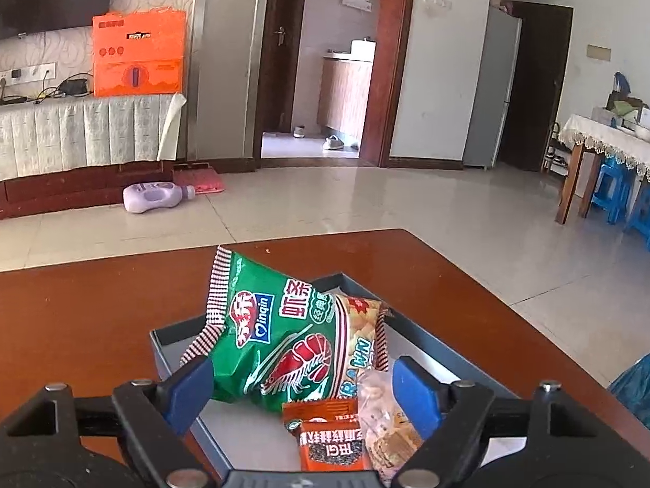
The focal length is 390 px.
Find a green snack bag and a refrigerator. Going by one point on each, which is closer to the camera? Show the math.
Green snack bag: at (279, 341), depth ≈ 23.1 cm
Refrigerator: at (501, 45), depth ≈ 277.6 cm
Compare the depths: 23.1 < 277.6
Answer: green snack bag
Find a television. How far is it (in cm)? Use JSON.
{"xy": [26, 3], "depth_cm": 128.2}
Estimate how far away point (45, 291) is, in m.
0.340
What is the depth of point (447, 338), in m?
0.354
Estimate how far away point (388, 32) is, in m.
2.438
